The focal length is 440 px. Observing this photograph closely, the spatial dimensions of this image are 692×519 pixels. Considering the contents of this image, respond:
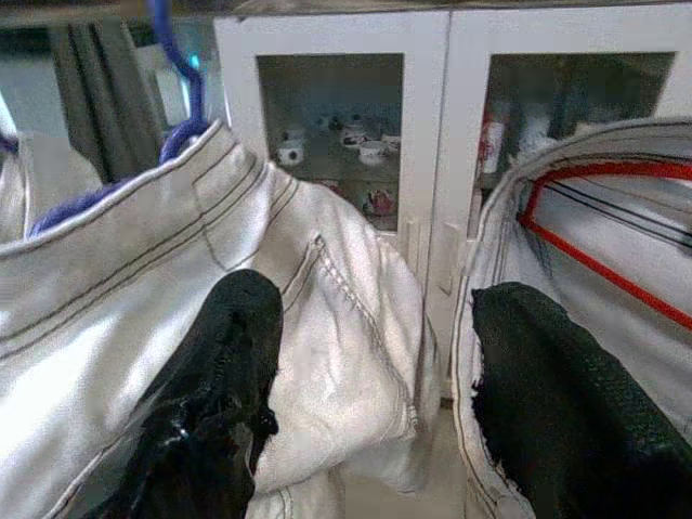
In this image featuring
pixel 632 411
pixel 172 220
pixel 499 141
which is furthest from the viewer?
pixel 499 141

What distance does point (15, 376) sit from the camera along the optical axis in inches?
4.70

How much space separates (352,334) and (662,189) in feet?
0.65

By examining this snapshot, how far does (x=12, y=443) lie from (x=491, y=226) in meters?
0.26

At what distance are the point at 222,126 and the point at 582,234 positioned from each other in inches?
9.88

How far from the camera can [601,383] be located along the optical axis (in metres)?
0.07

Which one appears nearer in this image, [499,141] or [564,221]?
[564,221]

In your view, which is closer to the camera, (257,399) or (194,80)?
(257,399)

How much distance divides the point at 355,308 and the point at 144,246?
15.4 centimetres

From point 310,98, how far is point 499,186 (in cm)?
58.7

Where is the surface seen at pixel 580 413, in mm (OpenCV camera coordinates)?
(36, 23, 66)

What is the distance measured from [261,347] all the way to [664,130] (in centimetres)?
24.7

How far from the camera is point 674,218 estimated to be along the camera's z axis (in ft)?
0.82

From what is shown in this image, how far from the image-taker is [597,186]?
0.926 feet

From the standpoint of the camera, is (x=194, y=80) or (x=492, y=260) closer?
(x=194, y=80)

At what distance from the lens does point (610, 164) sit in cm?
26.4

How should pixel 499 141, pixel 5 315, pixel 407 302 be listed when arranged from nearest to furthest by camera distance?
pixel 5 315
pixel 407 302
pixel 499 141

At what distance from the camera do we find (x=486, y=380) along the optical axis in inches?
3.85

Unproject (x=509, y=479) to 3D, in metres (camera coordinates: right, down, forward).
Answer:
(0.033, 0.045, 0.089)

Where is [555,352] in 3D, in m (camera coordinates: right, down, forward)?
(0.035, 0.016, 0.073)

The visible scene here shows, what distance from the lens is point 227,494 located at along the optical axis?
0.07 m

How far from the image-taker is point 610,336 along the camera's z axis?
336 millimetres

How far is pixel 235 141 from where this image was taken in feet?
0.64
